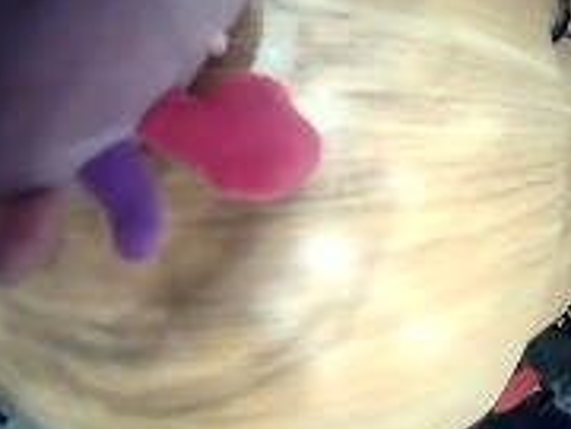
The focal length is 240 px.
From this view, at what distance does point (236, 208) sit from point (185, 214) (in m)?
0.019

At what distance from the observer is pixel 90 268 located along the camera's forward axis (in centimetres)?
8.4

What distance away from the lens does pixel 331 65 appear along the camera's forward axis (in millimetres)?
73

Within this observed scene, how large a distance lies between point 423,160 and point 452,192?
0.021 m

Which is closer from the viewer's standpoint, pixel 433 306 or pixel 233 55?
pixel 233 55

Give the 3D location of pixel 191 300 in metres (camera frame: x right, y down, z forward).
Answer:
(-0.037, 0.035, 0.090)

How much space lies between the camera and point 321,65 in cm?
7.3

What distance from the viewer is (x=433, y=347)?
0.361 ft

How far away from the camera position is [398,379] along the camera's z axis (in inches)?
4.46

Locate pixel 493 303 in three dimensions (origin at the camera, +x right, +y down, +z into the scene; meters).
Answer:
(0.123, 0.058, 0.109)

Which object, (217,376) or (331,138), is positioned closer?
(331,138)

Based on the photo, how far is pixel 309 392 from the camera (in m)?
0.109

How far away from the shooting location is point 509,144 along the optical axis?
3.39 inches

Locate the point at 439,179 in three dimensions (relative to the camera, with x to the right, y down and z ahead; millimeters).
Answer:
(64, -13, 87)

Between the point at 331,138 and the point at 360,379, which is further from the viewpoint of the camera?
the point at 360,379

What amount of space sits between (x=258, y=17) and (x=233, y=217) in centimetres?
7.2

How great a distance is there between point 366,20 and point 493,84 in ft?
0.234

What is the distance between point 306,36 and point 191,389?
6.57 inches

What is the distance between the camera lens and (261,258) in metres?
0.088

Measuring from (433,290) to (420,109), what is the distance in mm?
82

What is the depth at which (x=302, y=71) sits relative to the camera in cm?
7.3
